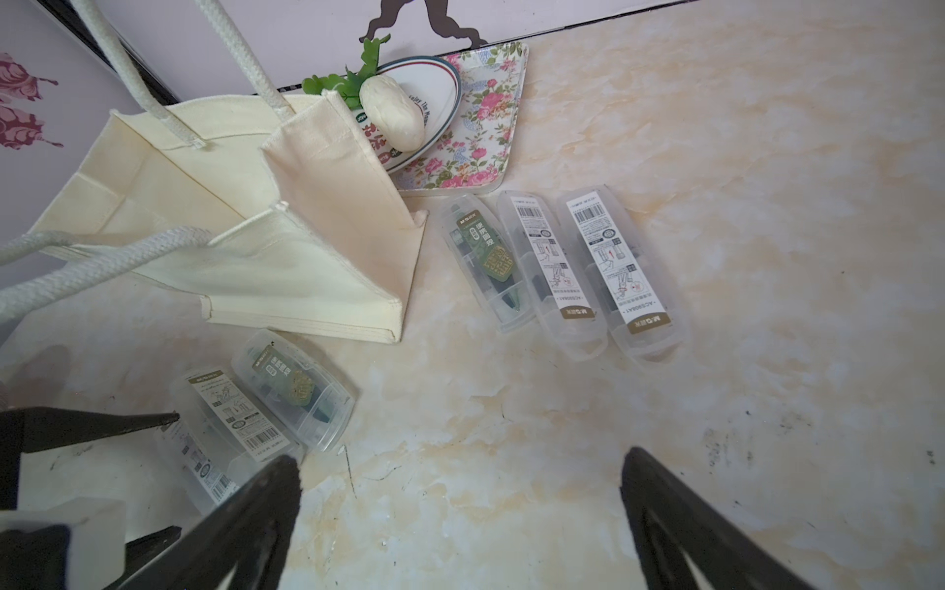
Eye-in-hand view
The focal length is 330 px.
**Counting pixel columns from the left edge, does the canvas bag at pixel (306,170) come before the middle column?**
yes

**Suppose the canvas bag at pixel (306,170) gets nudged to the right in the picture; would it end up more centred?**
yes

